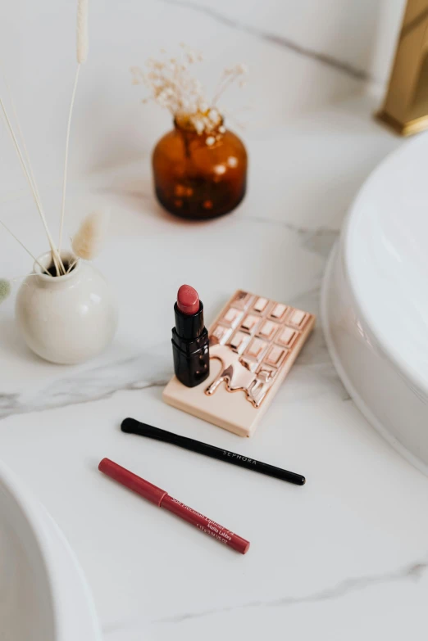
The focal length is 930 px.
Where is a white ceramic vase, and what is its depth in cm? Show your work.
Position in the image: (66, 313)
Edges: (34, 267), (98, 353)
Size in pixels = sqrt((98 - 34)^2 + (353 - 267)^2) = 107 px
True size ≈ 6.2 cm
Depth = focal length * true size / size in pixels = 930 * 6.2 / 107 = 53.9 cm
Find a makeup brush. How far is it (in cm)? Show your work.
Position in the image: (209, 451)
Edges: (122, 422), (304, 480)
Size in pixels = sqrt((304 - 122)^2 + (480 - 422)^2) = 191 px
True size ≈ 10.6 cm
Depth = focal length * true size / size in pixels = 930 * 10.6 / 191 = 51.6 cm
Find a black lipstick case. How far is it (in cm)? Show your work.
Position in the image: (190, 347)
Edges: (193, 386), (199, 301)
Size in pixels = sqrt((199 - 193)^2 + (386 - 301)^2) = 85 px
True size ≈ 4.8 cm
Depth = focal length * true size / size in pixels = 930 * 4.8 / 85 = 52.5 cm
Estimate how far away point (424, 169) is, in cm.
62.5
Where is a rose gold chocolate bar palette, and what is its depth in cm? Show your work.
Position in the image: (245, 363)
Edges: (204, 418), (286, 305)
Size in pixels = sqrt((286 - 204)^2 + (418 - 305)^2) = 140 px
True size ≈ 8.3 cm
Depth = focal length * true size / size in pixels = 930 * 8.3 / 140 = 55.1 cm
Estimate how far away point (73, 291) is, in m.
0.53
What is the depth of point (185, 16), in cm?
63.9
